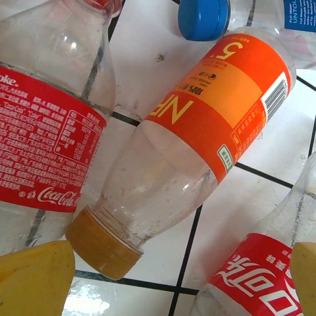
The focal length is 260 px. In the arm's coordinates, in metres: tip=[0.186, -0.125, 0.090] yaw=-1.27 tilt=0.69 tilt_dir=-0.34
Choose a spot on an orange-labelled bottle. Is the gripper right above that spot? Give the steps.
Orange-labelled bottle: at (213, 98)
Where the gripper would land: (144, 232)
Gap right in the picture ≈ 0.030 m
Gap up in the picture ≈ 0.068 m
Picture right, in the arm's axes = (cos(yaw), sin(yaw)) = (cos(-1.27), sin(-1.27)) = (0.296, -0.955)
Picture up, in the arm's axes = (-sin(yaw), cos(yaw)) = (0.955, 0.296)
Move = gap right × picture right + gap up × picture up = 0.030 × (0.296, -0.955) + 0.068 × (0.955, 0.296) = (0.074, -0.009) m
Target = tip + move = (0.186, -0.125) + (0.074, -0.009) = (0.260, -0.134) m
Distance to move = √(0.074² + (-0.009)²) = 0.075 m
Lined up (within 0.02 m)? 0.075 ≥ 0.02, so no
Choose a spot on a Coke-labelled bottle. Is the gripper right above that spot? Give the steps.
Coke-labelled bottle: at (32, 132)
Where the gripper would land: (144, 232)
Gap right in the picture ≈ -0.051 m
Gap up in the picture ≈ 0.044 m
Picture right, in the arm's axes = (cos(yaw), sin(yaw)) = (cos(-1.27), sin(-1.27)) = (0.296, -0.955)
Picture up, in the arm's axes = (-sin(yaw), cos(yaw)) = (0.955, 0.296)
Move = gap right × picture right + gap up × picture up = -0.051 × (0.296, -0.955) + 0.044 × (0.955, 0.296) = (0.027, 0.062) m
Target = tip + move = (0.186, -0.125) + (0.027, 0.062) = (0.213, -0.063) m
Distance to move = √(0.027² + 0.062²) = 0.068 m
Lined up (within 0.02 m)? 0.068 ≥ 0.02, so no
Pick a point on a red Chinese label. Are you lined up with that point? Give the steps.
Red Chinese label: at (278, 276)
Where the gripper would land: (144, 232)
Gap right in the picture ≈ 0.077 m
Gap up in the picture ≈ -0.030 m
Picture right, in the arm's axes = (cos(yaw), sin(yaw)) = (cos(-1.27), sin(-1.27)) = (0.296, -0.955)
Picture up, in the arm's axes = (-sin(yaw), cos(yaw)) = (0.955, 0.296)
Move = gap right × picture right + gap up × picture up = 0.077 × (0.296, -0.955) + (-0.030) × (0.955, 0.296) = (-0.006, -0.082) m
Target = tip + move = (0.186, -0.125) + (-0.006, -0.082) = (0.180, -0.207) m
Distance to move = √((-0.006)² + (-0.082)²) = 0.082 m
Lined up (within 0.02 m)? 0.082 ≥ 0.02, so no
